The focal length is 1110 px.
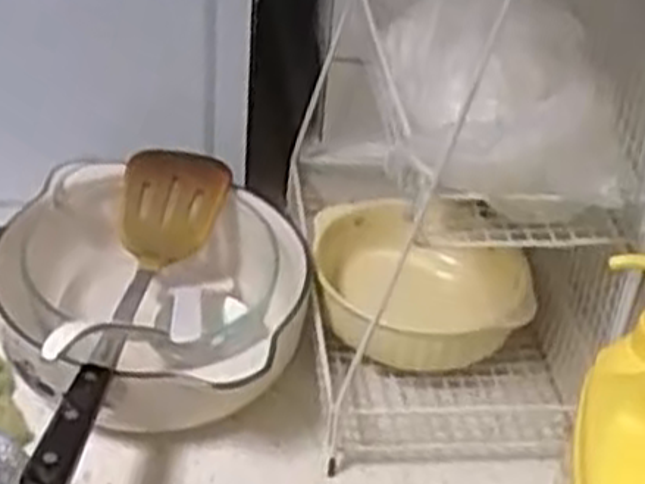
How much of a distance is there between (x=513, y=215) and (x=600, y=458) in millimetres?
167

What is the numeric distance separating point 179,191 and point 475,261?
237mm

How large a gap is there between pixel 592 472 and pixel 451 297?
1.187 ft

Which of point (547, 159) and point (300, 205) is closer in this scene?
point (547, 159)

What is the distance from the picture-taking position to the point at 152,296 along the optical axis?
851 mm

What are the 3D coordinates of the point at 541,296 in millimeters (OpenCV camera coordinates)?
(154, 38, 787)

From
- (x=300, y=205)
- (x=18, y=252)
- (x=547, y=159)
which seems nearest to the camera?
(x=547, y=159)

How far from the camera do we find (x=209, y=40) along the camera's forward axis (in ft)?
2.762

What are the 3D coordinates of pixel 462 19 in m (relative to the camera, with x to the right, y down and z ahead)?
(0.087, -0.138, 0.700)

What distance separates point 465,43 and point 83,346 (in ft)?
1.049

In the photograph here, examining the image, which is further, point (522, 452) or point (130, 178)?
point (130, 178)

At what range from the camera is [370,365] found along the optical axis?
82.0cm

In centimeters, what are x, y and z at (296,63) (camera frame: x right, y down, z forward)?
(-2.5, -16.6, 104.0)

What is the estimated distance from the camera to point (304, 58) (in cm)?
102.4

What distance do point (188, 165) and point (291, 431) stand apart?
228 millimetres

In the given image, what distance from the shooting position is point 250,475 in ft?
2.491

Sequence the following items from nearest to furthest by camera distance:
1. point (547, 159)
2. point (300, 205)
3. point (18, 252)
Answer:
point (547, 159) < point (18, 252) < point (300, 205)

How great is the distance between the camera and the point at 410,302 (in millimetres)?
907

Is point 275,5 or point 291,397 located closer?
point 291,397

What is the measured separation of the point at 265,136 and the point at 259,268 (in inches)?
10.54

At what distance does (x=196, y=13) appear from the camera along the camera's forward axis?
82.9cm

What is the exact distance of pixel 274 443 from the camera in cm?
78.3

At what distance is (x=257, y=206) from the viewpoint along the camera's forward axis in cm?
86.1
